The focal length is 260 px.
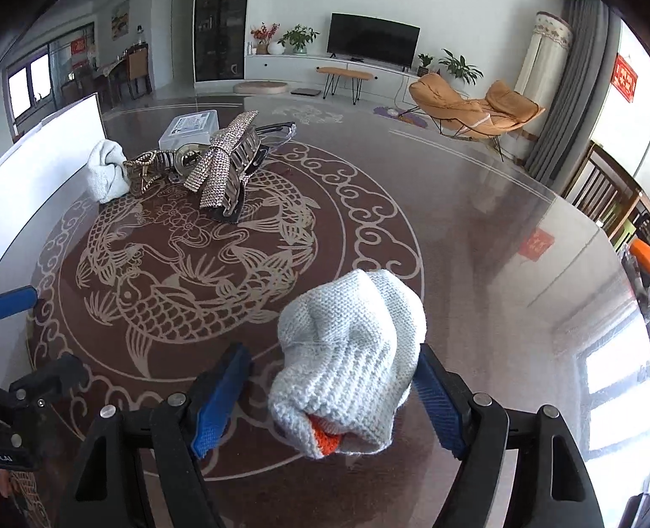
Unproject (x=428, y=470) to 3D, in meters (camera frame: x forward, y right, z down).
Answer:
(0.090, 0.051, 0.100)

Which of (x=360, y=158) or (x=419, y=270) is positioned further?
(x=360, y=158)

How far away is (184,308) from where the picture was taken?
5.32 inches

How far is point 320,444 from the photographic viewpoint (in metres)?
0.07

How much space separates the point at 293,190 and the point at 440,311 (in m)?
0.15

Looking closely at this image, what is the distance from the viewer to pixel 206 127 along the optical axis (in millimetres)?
228

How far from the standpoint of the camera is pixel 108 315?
12.2cm

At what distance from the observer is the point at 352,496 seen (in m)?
0.08

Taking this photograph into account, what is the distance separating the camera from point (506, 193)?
282 mm

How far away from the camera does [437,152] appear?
12.55 inches

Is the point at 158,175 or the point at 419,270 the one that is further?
the point at 158,175

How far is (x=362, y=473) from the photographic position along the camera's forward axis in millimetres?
90

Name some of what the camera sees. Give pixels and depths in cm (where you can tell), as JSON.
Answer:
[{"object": "clear container", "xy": [190, 129]}, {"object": "knitted glove", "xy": [349, 364], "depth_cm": 7.8}]

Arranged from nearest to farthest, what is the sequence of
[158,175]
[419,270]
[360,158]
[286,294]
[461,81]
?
1. [286,294]
2. [419,270]
3. [158,175]
4. [360,158]
5. [461,81]

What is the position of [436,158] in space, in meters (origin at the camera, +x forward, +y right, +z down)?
(0.305, 0.148, -0.143)

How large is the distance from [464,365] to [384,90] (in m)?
2.73

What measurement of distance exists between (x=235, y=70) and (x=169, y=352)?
3480mm

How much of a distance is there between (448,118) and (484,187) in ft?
4.51
